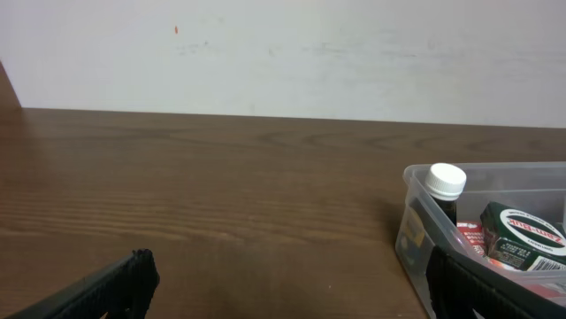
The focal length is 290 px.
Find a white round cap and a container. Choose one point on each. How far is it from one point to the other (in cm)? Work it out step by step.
White round cap: at (445, 181), depth ~ 24.0 cm
Container: at (525, 185), depth ~ 31.0 cm
Offset across the image ~ 12.8 cm
Depth offset = 31.0 - 24.0 = 7.0 cm
Total distance = sqrt(offset across the image**2 + depth offset**2) = sqrt(12.8**2 + 7.0**2) = 14.6 cm
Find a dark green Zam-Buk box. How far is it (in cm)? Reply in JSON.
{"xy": [525, 243], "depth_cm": 24.7}
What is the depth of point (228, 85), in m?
0.582
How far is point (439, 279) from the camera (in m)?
0.090
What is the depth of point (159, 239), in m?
0.317
